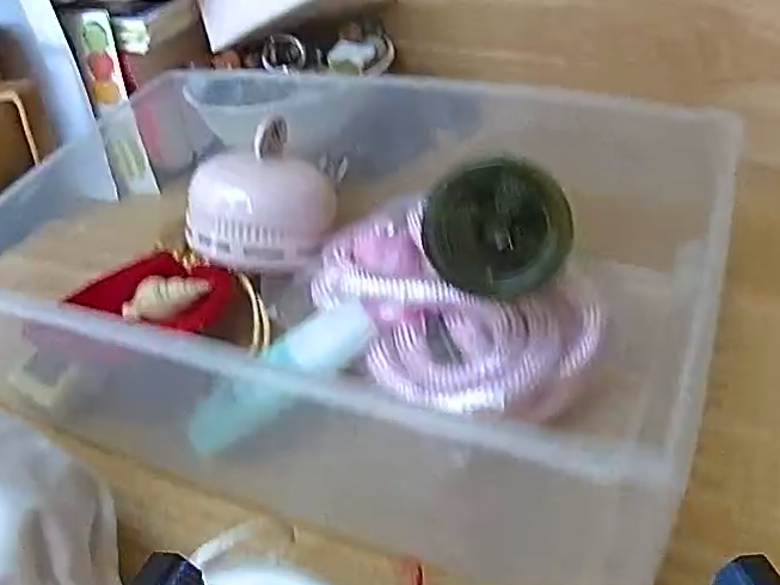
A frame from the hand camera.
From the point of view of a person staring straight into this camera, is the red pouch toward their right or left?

Right

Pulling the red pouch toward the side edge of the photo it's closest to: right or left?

Left

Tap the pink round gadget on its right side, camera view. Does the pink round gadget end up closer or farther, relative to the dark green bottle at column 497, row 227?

Farther

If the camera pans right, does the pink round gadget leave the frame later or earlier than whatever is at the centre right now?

Earlier

